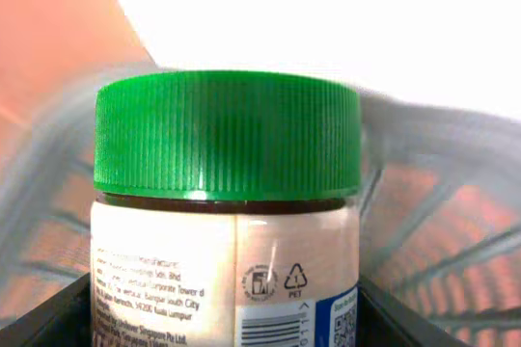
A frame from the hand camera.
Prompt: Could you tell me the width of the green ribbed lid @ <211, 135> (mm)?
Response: Roughly 25 mm.

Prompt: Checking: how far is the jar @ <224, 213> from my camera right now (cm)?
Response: Roughly 6.2 cm.

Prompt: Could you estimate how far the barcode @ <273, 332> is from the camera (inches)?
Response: Roughly 2.4 in.

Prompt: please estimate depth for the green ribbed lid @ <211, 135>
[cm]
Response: Roughly 6.2 cm.

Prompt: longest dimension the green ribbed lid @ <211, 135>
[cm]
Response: Roughly 6.3 cm.

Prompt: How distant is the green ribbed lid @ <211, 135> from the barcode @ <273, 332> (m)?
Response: Roughly 0.040 m.

